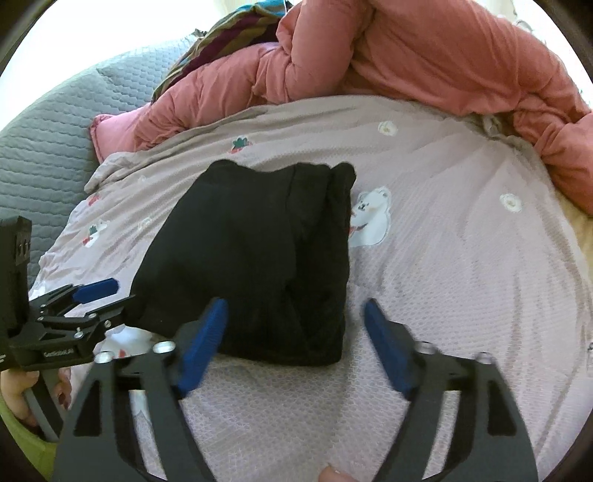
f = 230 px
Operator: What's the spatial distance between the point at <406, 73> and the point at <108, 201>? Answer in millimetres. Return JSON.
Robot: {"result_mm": 776}
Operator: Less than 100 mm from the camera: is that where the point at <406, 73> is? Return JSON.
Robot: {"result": false}
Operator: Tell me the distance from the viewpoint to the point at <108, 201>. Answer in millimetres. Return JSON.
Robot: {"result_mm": 459}
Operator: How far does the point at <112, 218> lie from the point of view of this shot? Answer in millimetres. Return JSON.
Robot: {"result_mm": 397}
